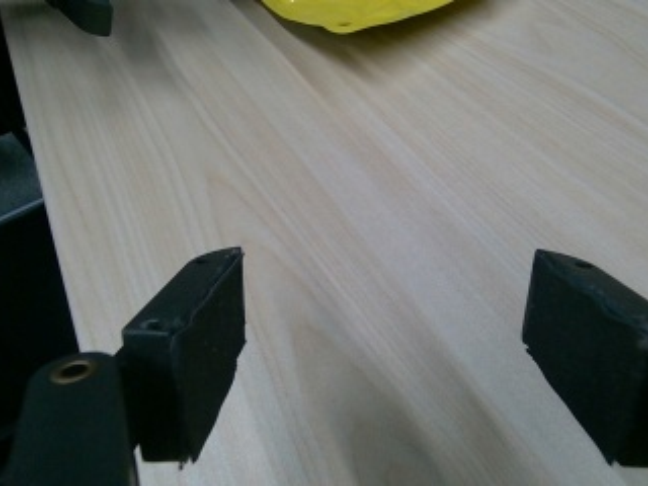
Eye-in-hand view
<question>Depth difference? the point at (152, 185) vs. the point at (430, 219). [inches] Tell me briefly.</question>
<answer>1.4 in behind.</answer>
<question>The point at (610, 47) or the point at (501, 237), which one's closer? Tell me briefly.</question>
<answer>Closer: the point at (501, 237)</answer>
<question>How far from the camera would you say the point at (310, 140) is, in inches? Tell me briefly.</question>
<answer>7.8 in, roughly.</answer>
<question>Depth reading at the point at (460, 171), in inches? Tell me briefly.</question>
<answer>Somewhere near 6.9 in.</answer>
